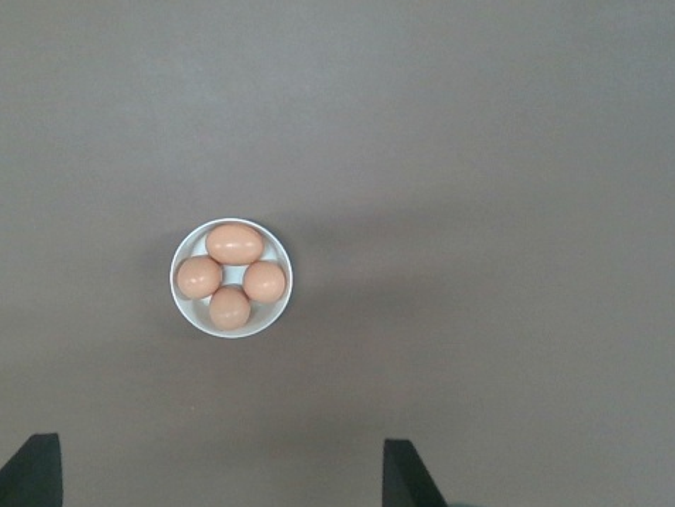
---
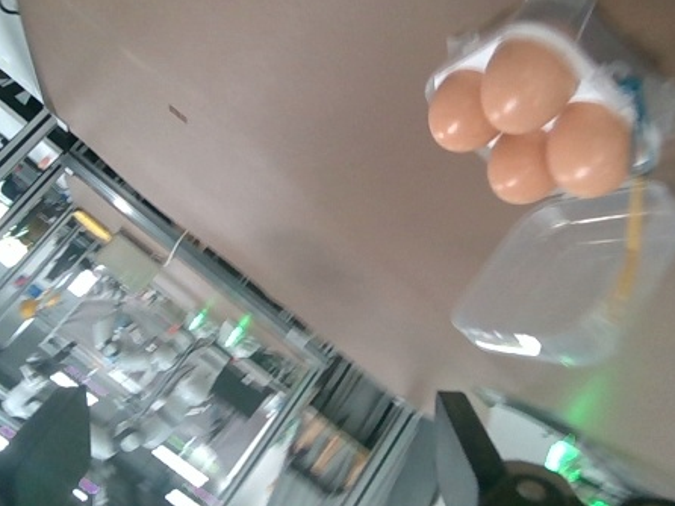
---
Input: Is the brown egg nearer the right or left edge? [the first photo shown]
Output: left
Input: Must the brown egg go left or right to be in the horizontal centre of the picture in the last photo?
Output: left
